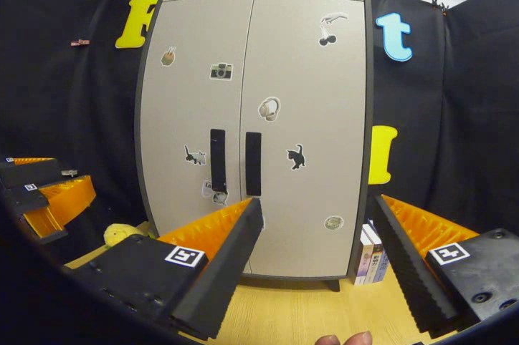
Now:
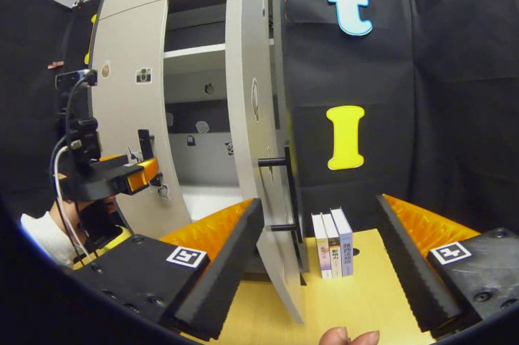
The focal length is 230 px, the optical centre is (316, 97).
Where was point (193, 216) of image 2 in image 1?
hidden
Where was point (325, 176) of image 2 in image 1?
hidden
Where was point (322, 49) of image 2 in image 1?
hidden
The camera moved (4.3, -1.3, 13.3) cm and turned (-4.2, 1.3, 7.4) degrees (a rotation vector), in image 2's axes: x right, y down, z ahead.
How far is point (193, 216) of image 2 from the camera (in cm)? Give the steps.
Same point in image 1: hidden, so can't triangulate
Estimated depth ≈ 43.8 cm
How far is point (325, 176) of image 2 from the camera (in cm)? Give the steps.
Same point in image 1: hidden, so can't triangulate
Estimated depth ≈ 98.6 cm
